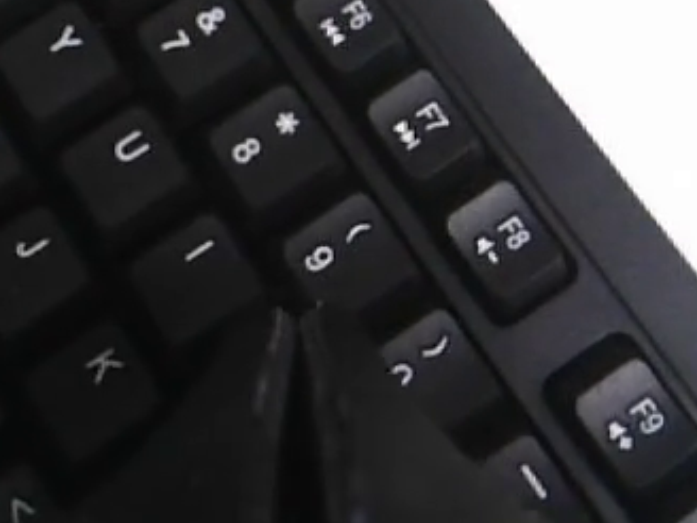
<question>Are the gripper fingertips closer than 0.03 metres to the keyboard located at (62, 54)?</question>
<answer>No</answer>
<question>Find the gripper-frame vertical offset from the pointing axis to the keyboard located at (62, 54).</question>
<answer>Up by 0.032 metres</answer>
